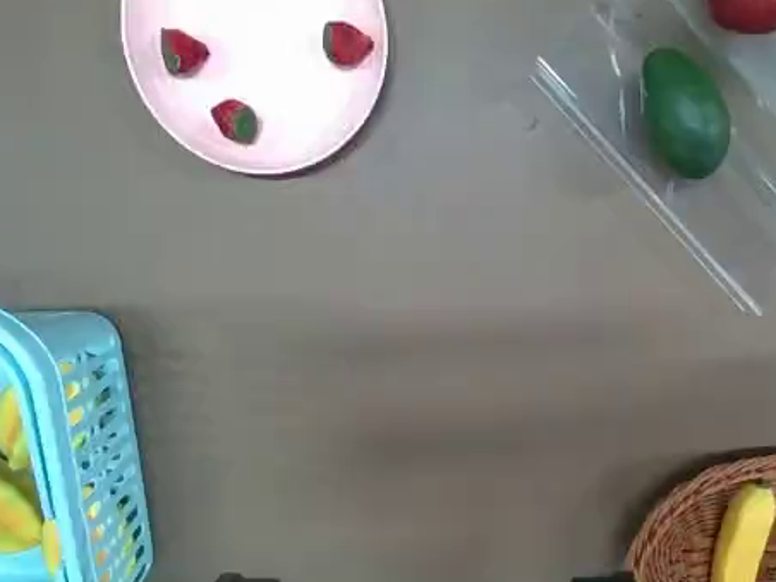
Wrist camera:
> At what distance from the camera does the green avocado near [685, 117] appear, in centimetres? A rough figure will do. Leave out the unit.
47
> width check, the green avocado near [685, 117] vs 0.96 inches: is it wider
Yes
